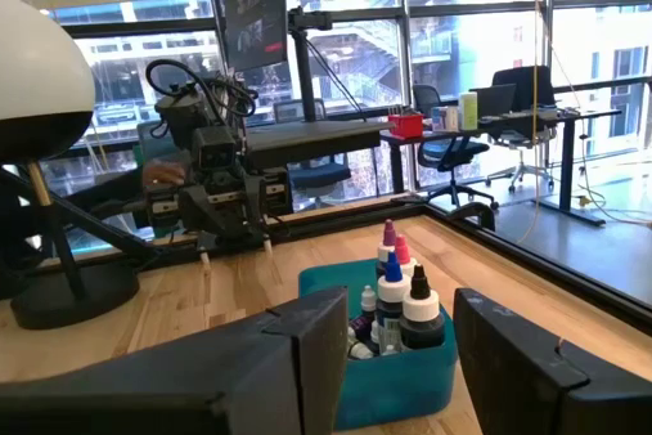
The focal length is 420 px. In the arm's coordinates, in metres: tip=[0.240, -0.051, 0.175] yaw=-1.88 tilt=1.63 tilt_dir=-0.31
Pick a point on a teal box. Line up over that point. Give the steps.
Teal box: pixel (398, 386)
Spot straight below the gripper: below the picture
Gap right in the picture ≈ -0.007 m
Gap up in the picture ≈ 0.166 m
Picture right, in the arm's axes = (cos(yaw), sin(yaw)) = (cos(-1.88), sin(-1.88)) = (-0.304, -0.953)
Picture up, in the arm's axes = (-sin(yaw), cos(yaw)) = (0.953, -0.304)
Move = gap right × picture right + gap up × picture up = -0.007 × (-0.304, -0.953) + 0.166 × (0.953, -0.304) = (0.160, -0.044) m
New position = tip + move = (0.240, -0.051) + (0.160, -0.044) = (0.400, -0.095) m
Length of the move = √(0.160² + (-0.044)²) = 0.166 m
Already lined up (within 0.02 m)? 0.166 ≥ 0.02, so no
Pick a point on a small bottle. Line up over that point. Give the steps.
Small bottle: pixel (419, 323)
Spot straight below the gripper: below the picture
Gap right in the picture ≈ 0.015 m
Gap up in the picture ≈ 0.180 m
Picture right, in the arm's axes = (cos(yaw), sin(yaw)) = (cos(-1.88), sin(-1.88)) = (-0.304, -0.953)
Picture up, in the arm's axes = (-sin(yaw), cos(yaw)) = (0.953, -0.304)
Move = gap right × picture right + gap up × picture up = 0.015 × (-0.304, -0.953) + 0.180 × (0.953, -0.304) = (0.167, -0.069) m
New position = tip + move = (0.240, -0.051) + (0.167, -0.069) = (0.407, -0.120) m
Length of the move = √(0.167² + (-0.069)²) = 0.181 m
Already lined up (within 0.02 m)? 0.181 ≥ 0.02, so no
